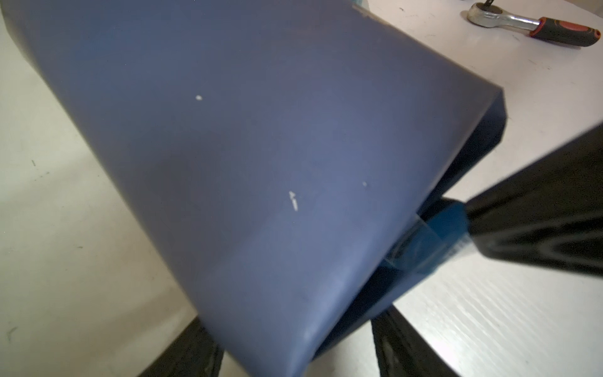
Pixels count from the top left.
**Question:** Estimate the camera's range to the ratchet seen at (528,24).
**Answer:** Roughly 25.6 cm.

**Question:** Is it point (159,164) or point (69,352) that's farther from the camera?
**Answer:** Point (69,352).

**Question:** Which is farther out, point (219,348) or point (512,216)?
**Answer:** Point (219,348).

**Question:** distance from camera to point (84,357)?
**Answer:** Roughly 10.1 cm.

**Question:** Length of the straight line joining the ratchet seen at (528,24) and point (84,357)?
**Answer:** Roughly 48.9 cm.

